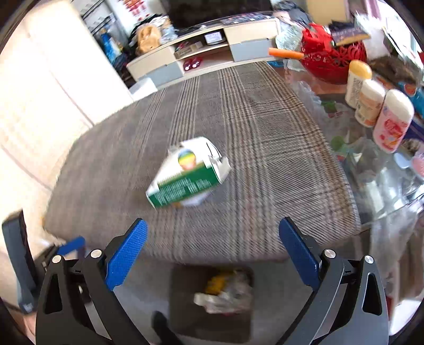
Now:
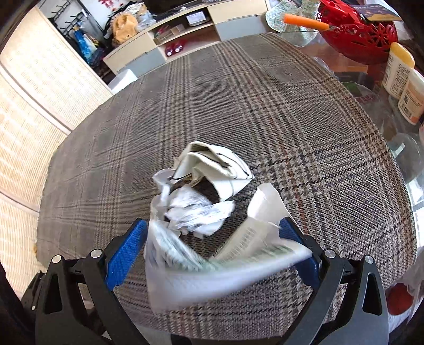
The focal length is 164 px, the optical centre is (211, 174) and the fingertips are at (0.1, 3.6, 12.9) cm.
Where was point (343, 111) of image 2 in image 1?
[293, 118]
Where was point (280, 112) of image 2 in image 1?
[247, 120]
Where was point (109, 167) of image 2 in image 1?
[133, 150]
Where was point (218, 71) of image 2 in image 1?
[216, 92]
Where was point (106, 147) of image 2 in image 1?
[131, 136]
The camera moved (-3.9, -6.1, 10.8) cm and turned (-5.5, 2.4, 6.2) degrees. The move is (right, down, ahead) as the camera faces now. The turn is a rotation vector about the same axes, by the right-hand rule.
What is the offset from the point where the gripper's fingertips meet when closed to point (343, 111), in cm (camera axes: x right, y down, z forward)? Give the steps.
In image 1: (293, 118)
Lens distortion: too large to triangulate
Depth by eye ≈ 14.1 cm
Right of the camera ≈ 16.3 cm
Down from the camera ≈ -7.8 cm
From the fingertips = (right, down, depth) - fingertips = (16.3, -7.8, 14.1) - (0.1, 3.6, 12.9) = (16.2, -11.4, 1.2) cm
If I closed now, would that point be between the fingertips? no
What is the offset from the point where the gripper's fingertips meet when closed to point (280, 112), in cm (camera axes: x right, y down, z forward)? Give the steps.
In image 1: (247, 120)
Lens distortion: too large to triangulate
Depth by eye ≈ 17.1 cm
Right of the camera ≈ 8.1 cm
Down from the camera ≈ -7.3 cm
From the fingertips = (right, down, depth) - fingertips = (8.1, -7.3, 17.1) - (0.1, 3.6, 12.9) = (8.0, -10.9, 4.2) cm
If I closed now, would that point be between the fingertips? no
